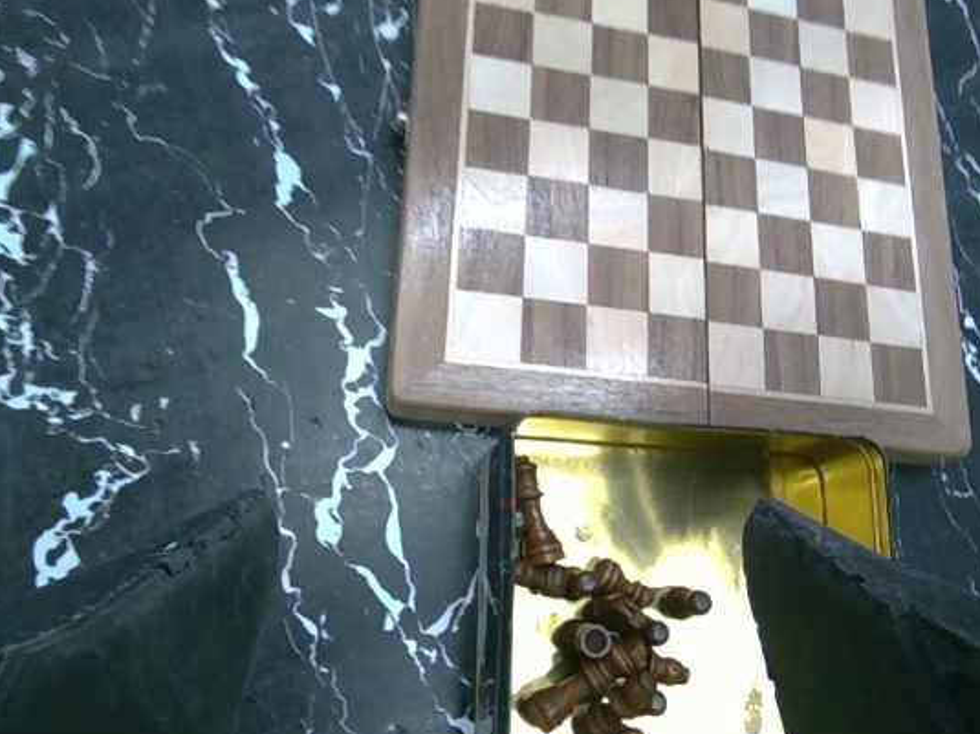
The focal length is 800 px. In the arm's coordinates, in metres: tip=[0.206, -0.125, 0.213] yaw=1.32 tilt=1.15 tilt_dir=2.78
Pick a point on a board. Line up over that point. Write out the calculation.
Board: at (678, 268)
Spot straight below the gripper: (402, 576)
Gap right in the picture ~ 0.121 m
Gap up in the picture ~ 0.144 m
Picture right, in the arm's axes = (cos(yaw), sin(yaw)) = (cos(1.32), sin(1.32)) = (0.248, 0.969)
Picture up, in the arm's axes = (-sin(yaw), cos(yaw)) = (-0.969, 0.248)
Move = gap right * picture right + gap up * picture up = 0.121 * (0.248, 0.969) + 0.144 * (-0.969, 0.248) = (-0.110, 0.153) m
Target = tip + move = (0.206, -0.125) + (-0.110, 0.153) = (0.096, 0.028) m
Length of the move = sqrt((-0.110)**2 + 0.153**2) = 0.188 m
Lined up before the move (within 0.02 m)? 0.188 >= 0.02, so no
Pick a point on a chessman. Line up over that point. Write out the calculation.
Chessman: at (607, 639)
Spot straight below the gripper: (402, 576)
Gap right in the picture ~ 0.079 m
Gap up in the picture ~ -0.026 m
Picture right, in the arm's axes = (cos(yaw), sin(yaw)) = (cos(1.32), sin(1.32)) = (0.248, 0.969)
Picture up, in the arm's axes = (-sin(yaw), cos(yaw)) = (-0.969, 0.248)
Move = gap right * picture right + gap up * picture up = 0.079 * (0.248, 0.969) + (-0.026) * (-0.969, 0.248) = (0.045, 0.070) m
Target = tip + move = (0.206, -0.125) + (0.045, 0.070) = (0.251, -0.055) m
Length of the move = sqrt(0.045**2 + 0.070**2) = 0.083 m
Lined up before the move (within 0.02 m)? 0.083 >= 0.02, so no
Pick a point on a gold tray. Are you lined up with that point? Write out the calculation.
Gold tray: at (651, 491)
Spot straight below the gripper: (402, 576)
Gap right in the picture ~ 0.113 m
Gap up in the picture ~ 0.040 m
Picture right, in the arm's axes = (cos(yaw), sin(yaw)) = (cos(1.32), sin(1.32)) = (0.248, 0.969)
Picture up, in the arm's axes = (-sin(yaw), cos(yaw)) = (-0.969, 0.248)
Move = gap right * picture right + gap up * picture up = 0.113 * (0.248, 0.969) + 0.040 * (-0.969, 0.248) = (-0.011, 0.119) m
Target = tip + move = (0.206, -0.125) + (-0.011, 0.119) = (0.195, -0.006) m
Length of the move = sqrt((-0.011)**2 + 0.119**2) = 0.120 m
Lined up (within 0.02 m)? 0.120 >= 0.02, so no
